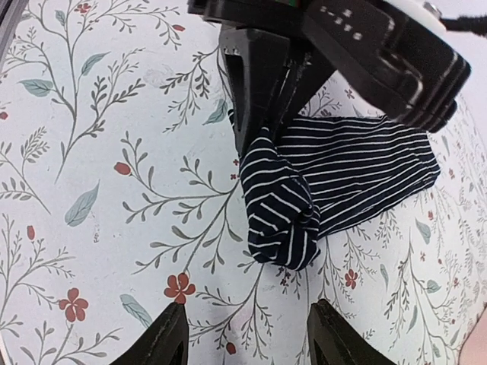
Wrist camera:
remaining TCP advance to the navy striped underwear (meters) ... 0.107
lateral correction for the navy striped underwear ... right
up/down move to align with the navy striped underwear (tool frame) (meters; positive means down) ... -0.014
